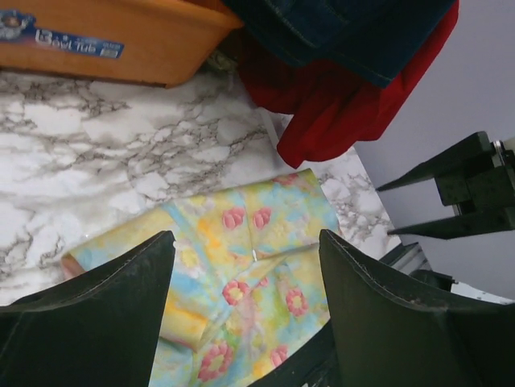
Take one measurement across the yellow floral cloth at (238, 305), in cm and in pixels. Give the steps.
True size ≈ 25.0 cm
Opposite edges: (185, 198), (270, 370)
Apparent size = sqrt((270 - 185)^2 + (370 - 198)^2) = 192 px
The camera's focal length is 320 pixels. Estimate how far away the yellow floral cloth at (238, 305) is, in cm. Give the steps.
Depth = focal length * true size / apparent size = 320 * 25.0 / 192 = 41.7 cm
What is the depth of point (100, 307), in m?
0.08
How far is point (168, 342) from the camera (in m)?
0.30
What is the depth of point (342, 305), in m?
0.11
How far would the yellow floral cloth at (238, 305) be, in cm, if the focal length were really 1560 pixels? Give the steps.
Depth = focal length * true size / apparent size = 1560 * 25.0 / 192 = 203.1 cm
